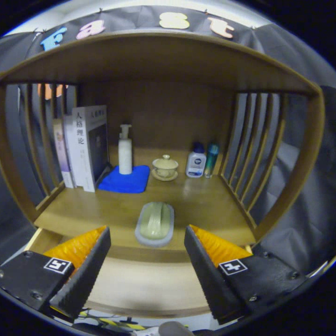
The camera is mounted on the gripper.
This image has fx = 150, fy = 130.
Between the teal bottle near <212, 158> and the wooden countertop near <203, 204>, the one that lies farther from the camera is the teal bottle.
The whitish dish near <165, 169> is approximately 0.070 meters in width.
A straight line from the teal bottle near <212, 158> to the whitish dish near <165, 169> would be 0.178 meters long.
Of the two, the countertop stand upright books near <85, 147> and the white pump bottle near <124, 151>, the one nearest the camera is the countertop stand upright books.
